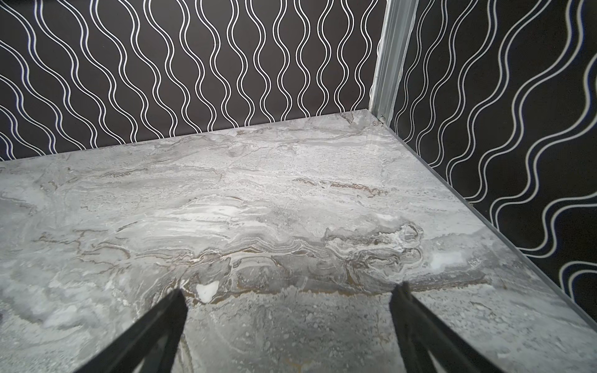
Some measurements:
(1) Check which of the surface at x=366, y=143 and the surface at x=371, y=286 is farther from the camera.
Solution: the surface at x=366, y=143
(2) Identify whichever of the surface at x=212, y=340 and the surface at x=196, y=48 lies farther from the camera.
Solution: The surface at x=196, y=48 is the more distant one.
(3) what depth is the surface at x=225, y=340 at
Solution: Roughly 6.5 inches from the viewpoint.
